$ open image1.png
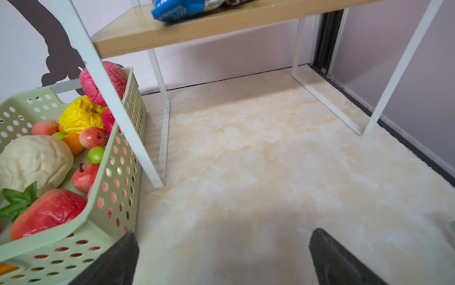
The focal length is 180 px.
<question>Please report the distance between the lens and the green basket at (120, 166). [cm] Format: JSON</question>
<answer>{"estimate_cm": 18.4}</answer>
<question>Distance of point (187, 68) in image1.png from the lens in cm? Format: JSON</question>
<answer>{"estimate_cm": 45.1}</answer>
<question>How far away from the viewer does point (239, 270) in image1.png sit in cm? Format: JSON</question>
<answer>{"estimate_cm": 15.9}</answer>
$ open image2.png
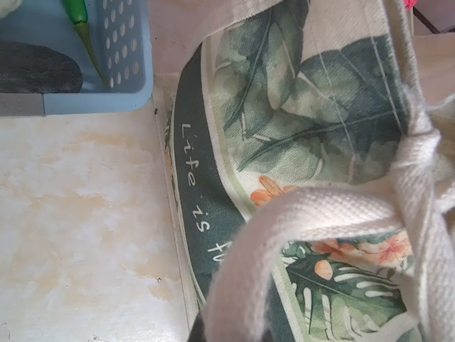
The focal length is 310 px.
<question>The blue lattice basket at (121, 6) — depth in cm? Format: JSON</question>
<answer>{"estimate_cm": 21.7}</answer>
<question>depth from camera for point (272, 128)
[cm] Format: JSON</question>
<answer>{"estimate_cm": 15.0}</answer>
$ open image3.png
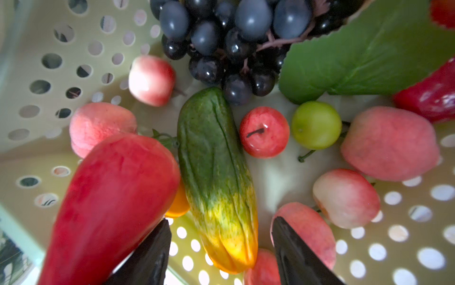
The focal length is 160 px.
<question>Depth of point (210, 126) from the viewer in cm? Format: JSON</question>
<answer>{"estimate_cm": 12.4}</answer>
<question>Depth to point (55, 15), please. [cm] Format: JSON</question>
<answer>{"estimate_cm": 8.5}</answer>
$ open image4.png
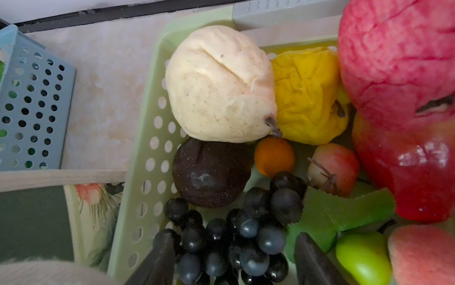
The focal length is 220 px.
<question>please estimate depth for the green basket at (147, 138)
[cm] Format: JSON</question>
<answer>{"estimate_cm": 16.4}</answer>
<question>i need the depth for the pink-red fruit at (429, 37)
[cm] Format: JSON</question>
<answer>{"estimate_cm": 7.7}</answer>
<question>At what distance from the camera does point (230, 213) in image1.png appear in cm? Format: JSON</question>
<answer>{"estimate_cm": 19.6}</answer>
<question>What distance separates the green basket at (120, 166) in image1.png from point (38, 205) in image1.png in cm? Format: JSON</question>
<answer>{"estimate_cm": 8.0}</answer>
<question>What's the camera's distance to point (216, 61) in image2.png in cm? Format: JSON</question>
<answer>{"estimate_cm": 15.4}</answer>
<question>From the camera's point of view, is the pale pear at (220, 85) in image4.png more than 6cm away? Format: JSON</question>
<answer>{"estimate": true}</answer>
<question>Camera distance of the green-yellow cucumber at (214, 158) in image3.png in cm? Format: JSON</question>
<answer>{"estimate_cm": 12.3}</answer>
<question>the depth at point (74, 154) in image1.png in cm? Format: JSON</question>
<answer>{"estimate_cm": 28.3}</answer>
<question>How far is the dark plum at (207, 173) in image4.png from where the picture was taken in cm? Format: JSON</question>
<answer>{"estimate_cm": 15.3}</answer>
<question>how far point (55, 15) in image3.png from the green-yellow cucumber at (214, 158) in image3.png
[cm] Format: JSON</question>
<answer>{"estimate_cm": 11.9}</answer>
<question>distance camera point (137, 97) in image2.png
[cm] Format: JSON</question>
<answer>{"estimate_cm": 19.6}</answer>
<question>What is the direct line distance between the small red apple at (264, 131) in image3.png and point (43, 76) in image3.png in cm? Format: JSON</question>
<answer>{"estimate_cm": 14.9}</answer>
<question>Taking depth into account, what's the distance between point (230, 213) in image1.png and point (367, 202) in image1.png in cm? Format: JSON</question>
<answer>{"estimate_cm": 14.5}</answer>
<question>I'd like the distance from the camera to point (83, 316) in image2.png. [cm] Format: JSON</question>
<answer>{"estimate_cm": 26.0}</answer>
